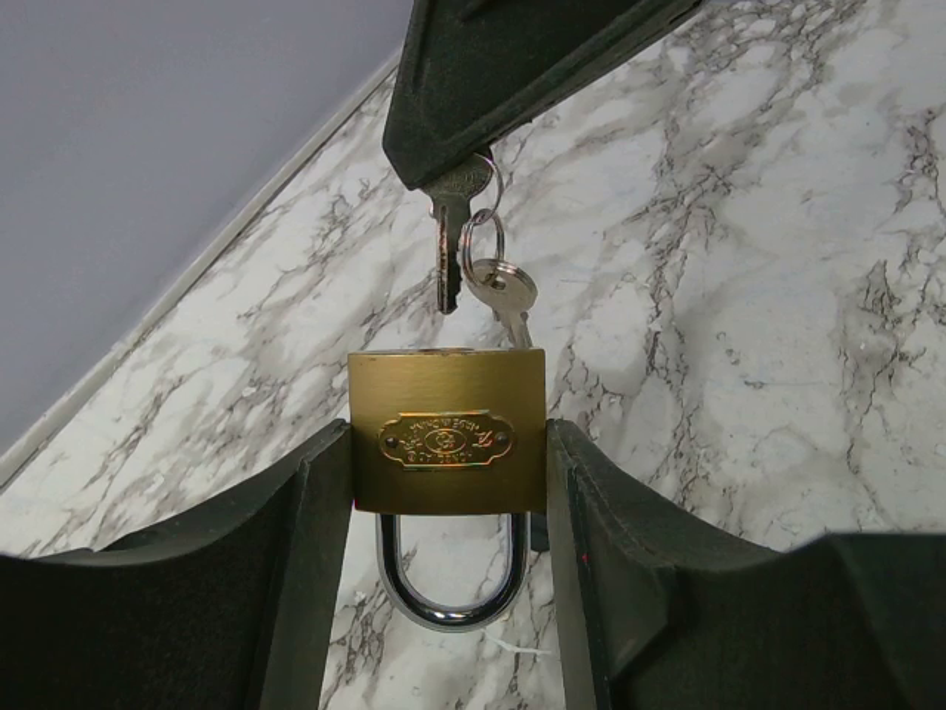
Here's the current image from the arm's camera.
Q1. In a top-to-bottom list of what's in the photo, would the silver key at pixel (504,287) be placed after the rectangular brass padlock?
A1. no

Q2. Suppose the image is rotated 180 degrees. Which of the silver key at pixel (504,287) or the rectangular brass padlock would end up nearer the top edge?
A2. the rectangular brass padlock

